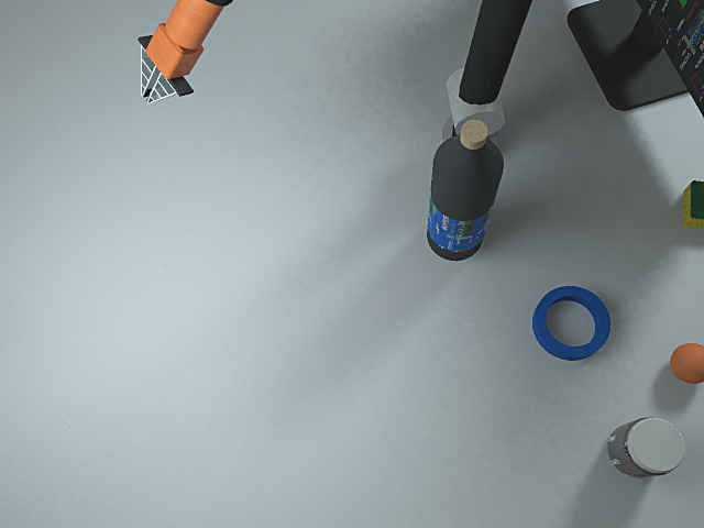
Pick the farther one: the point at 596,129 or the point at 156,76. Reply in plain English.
Of the point at 596,129 and the point at 156,76, the one sitting further away is the point at 596,129.
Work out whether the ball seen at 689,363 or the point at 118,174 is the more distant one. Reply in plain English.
Between the point at 118,174 and the ball seen at 689,363, the one that lies farther from the camera is the point at 118,174.
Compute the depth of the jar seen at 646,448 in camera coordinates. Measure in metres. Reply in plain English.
The z-distance from the camera to the jar seen at 646,448 is 0.834 m.
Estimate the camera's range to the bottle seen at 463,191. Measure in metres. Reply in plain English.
The distance between the camera and the bottle seen at 463,191 comes out to 0.818 m.
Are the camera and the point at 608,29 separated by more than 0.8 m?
Yes.
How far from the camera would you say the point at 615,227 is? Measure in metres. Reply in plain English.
From where the picture was taken, the point at 615,227 is about 1.039 m away.
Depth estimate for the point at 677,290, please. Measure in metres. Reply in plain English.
In this image, the depth of the point at 677,290 is roughly 0.997 m.
